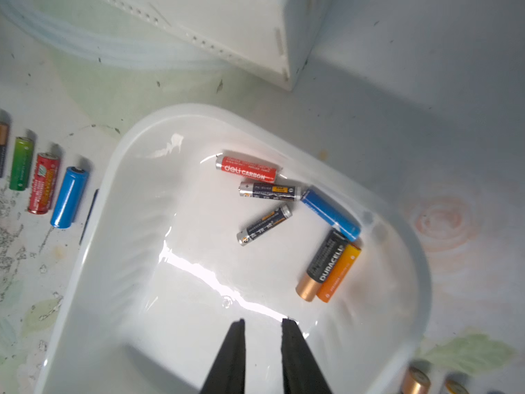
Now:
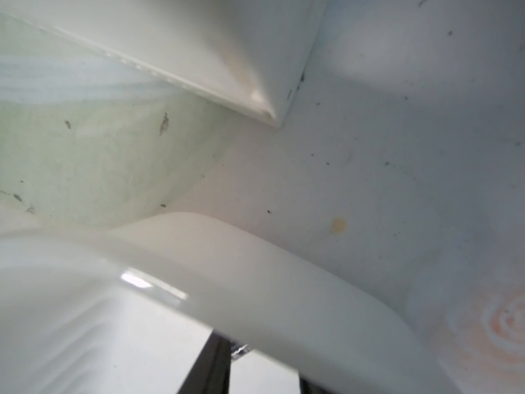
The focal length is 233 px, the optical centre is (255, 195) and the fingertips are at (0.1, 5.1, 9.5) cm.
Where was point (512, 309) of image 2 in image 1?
[428, 214]
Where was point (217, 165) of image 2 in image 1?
[251, 114]
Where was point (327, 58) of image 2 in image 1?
[320, 52]
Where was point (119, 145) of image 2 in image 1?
[190, 98]
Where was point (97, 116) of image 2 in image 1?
[178, 80]
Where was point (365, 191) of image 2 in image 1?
[340, 134]
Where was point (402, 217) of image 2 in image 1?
[361, 151]
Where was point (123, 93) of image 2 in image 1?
[196, 66]
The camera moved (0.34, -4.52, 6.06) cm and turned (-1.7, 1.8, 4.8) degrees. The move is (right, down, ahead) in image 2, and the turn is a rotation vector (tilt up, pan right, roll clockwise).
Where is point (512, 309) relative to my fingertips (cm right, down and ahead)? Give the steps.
Match in image 1: (428, 214)
Lens distortion: small
With the camera's turn undone = (428, 214) rotated by (1.7, -1.8, -4.8) degrees = (417, 193)
Parallax in y = 193 − 309 = -116 px
Pixels from centre = 193 − 195 = -2 px
Depth = (focal length × move down − pixels from centre × move ahead) ÷ parallax = (233 × (-4.52) − (-2) × 6.06) ÷ (-116) = (-1053.16 − (-12.12)) ÷ (-116) = -1041.04 ÷ (-116) = 9.0 cm
Right of the camera ≈ 9.9 cm
Down from the camera ≈ 4.1 cm
From the fingertips = (right, down, depth) − fingertips = (9.9, 4.1, 9.0) − (0.1, 5.1, 9.5) = (9.8, -1.0, -0.5) cm
Between the fingers? no
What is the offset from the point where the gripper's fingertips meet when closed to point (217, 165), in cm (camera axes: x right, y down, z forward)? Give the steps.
Match in image 1: (251, 114)
Lens distortion: small, but non-square pixels can throw off triangulation
Depth ≈ 10.3 cm
Right of the camera = (x − centre x) × depth ÷ focal length = (217 − 255) × 10.3 ÷ 233 = -1.7 cm
Down from the camera = (y − centre y) × depth ÷ focal length = (165 − 195) × 10.3 ÷ 233 = -1.3 cm
From the fingertips = (right, down, depth) − fingertips = (-1.7, -1.3, 10.3) − (0.1, 5.1, 9.5) = (-1.8, -6.4, 0.8) cm
Between the fingers? no
